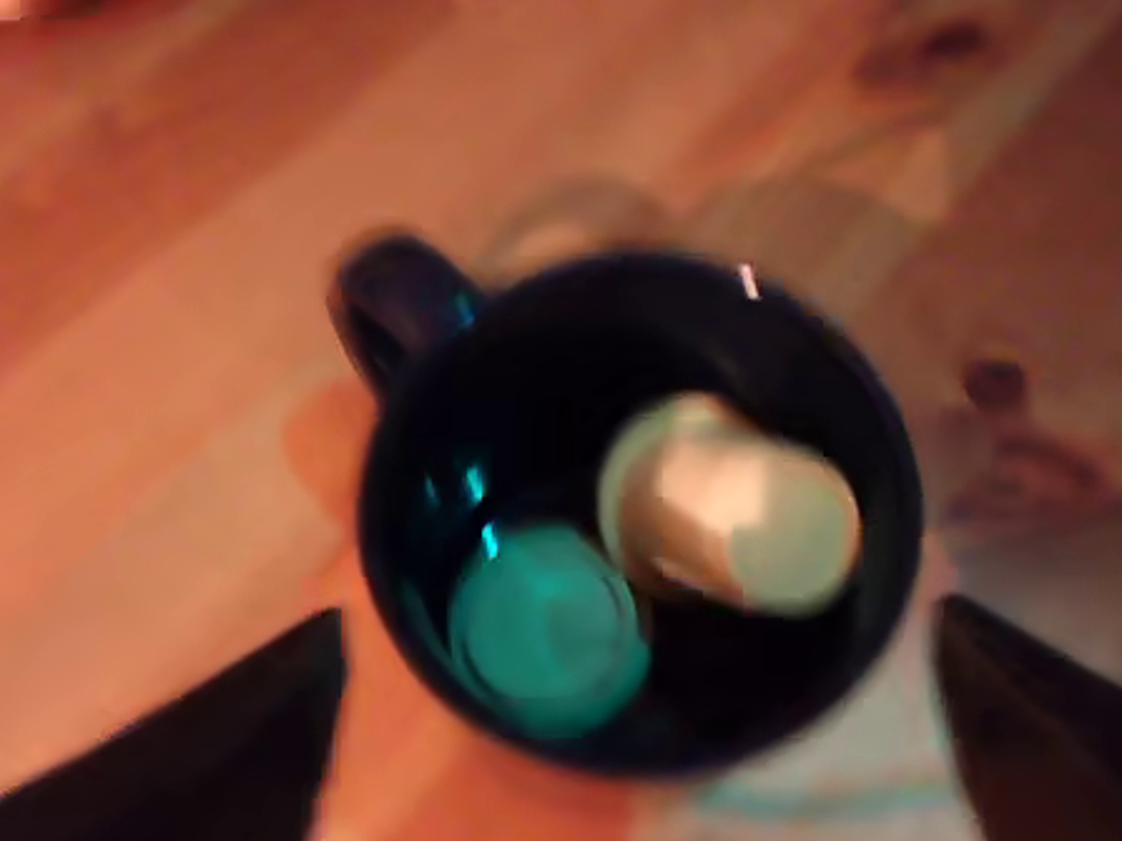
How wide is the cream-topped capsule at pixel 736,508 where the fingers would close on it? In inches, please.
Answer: 1 in
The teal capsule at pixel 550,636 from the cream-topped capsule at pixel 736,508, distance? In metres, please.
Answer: 0.05 m
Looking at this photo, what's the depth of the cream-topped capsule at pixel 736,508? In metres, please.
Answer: 0.18 m
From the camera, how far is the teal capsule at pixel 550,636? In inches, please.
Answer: 8 in
